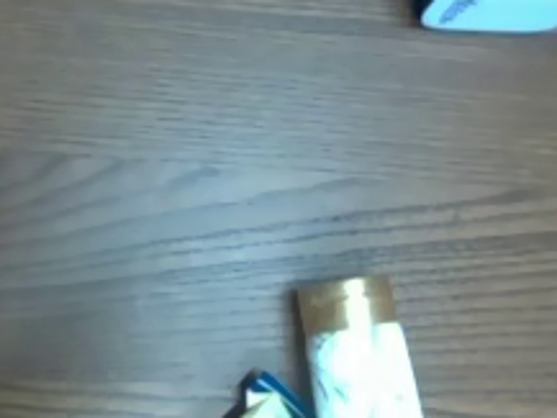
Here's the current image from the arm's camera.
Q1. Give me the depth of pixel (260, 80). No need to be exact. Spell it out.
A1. forty-seven centimetres

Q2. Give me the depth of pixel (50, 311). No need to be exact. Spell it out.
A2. forty-three centimetres

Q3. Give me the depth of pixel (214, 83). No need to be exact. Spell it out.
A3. forty-seven centimetres

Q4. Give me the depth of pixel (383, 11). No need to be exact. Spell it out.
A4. fifty centimetres

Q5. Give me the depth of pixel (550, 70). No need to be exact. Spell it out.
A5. fifty-two centimetres

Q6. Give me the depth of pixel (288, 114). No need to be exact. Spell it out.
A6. forty-eight centimetres

